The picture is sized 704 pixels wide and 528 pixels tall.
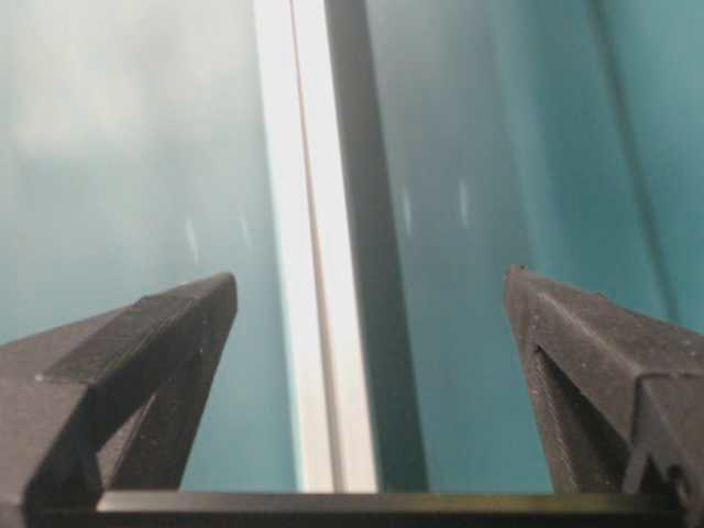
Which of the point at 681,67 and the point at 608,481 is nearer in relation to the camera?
the point at 608,481

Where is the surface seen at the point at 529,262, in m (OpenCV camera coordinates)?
(0.093, -0.006, 0.364)

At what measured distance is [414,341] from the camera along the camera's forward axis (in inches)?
14.01

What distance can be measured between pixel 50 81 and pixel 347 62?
7.00 inches

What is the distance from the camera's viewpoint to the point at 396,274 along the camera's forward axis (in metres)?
0.368

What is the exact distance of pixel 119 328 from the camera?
0.107 m

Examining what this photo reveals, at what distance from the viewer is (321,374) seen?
33.6 cm

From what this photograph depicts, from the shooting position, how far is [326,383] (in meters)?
0.339

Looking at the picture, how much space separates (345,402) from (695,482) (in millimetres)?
270

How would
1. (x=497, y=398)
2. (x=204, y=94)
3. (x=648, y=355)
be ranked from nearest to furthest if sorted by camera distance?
1. (x=648, y=355)
2. (x=497, y=398)
3. (x=204, y=94)

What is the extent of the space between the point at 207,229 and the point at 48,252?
8.8 cm

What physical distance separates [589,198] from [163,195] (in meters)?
0.229

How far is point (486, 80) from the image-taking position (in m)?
0.400

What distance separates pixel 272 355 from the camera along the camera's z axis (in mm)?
359

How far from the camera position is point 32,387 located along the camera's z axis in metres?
0.085

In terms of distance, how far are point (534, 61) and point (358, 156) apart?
0.113 metres

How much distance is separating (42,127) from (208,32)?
0.368ft

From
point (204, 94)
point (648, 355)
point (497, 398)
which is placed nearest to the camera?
point (648, 355)

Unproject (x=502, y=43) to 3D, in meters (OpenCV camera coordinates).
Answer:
(0.088, -0.131, 0.406)

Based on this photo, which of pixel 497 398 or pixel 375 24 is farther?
pixel 375 24

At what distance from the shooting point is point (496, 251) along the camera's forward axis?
1.206ft

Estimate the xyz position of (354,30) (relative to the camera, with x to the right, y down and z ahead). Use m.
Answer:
(0.004, -0.144, 0.422)

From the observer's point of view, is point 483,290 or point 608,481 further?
point 483,290
